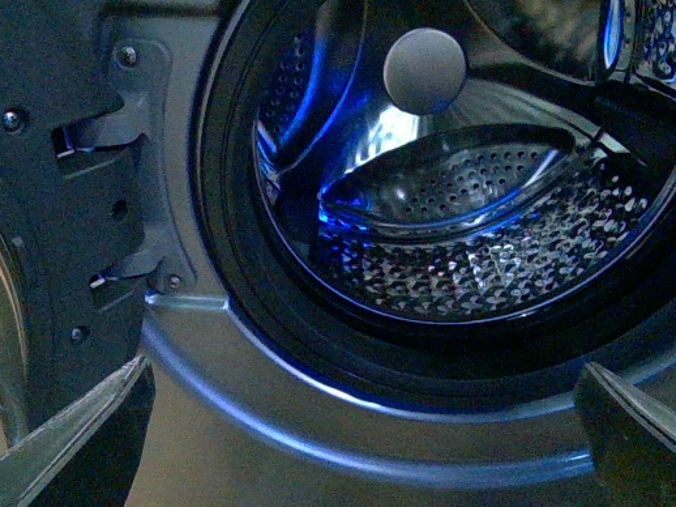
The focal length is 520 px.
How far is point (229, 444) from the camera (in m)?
0.46
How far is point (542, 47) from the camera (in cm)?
68.9
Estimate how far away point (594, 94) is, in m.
0.66
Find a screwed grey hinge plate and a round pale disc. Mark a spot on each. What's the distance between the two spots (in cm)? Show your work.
Screwed grey hinge plate: at (155, 195), depth: about 33.2 cm
Round pale disc: at (424, 71), depth: about 71.4 cm
Gap across the image: about 34.6 cm
Depth gap = 71.4 - 33.2 = 38.2 cm
Straight-line distance = sqrt(gap across the image^2 + depth gap^2) = sqrt(34.6^2 + 38.2^2) = 51.5 cm
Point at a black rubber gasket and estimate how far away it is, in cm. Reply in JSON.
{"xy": [231, 221], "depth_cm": 35.0}
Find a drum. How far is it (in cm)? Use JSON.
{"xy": [480, 259], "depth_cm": 60.4}
